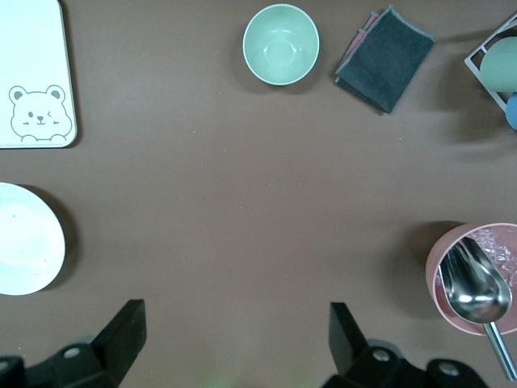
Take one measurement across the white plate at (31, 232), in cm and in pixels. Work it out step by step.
True size ≈ 19.8 cm
Edges: (32, 193), (32, 292)
Size in the image = 292 - 193 = 99 px
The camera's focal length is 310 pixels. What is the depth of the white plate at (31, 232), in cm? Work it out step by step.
Depth = focal length * true size / size in the image = 310 * 19.8 / 99 = 62.0 cm
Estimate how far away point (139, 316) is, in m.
0.143
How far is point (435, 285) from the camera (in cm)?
55.8
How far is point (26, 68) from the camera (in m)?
0.559
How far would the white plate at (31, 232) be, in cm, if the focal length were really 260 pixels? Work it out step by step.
Depth = focal length * true size / size in the image = 260 * 19.8 / 99 = 52.0 cm
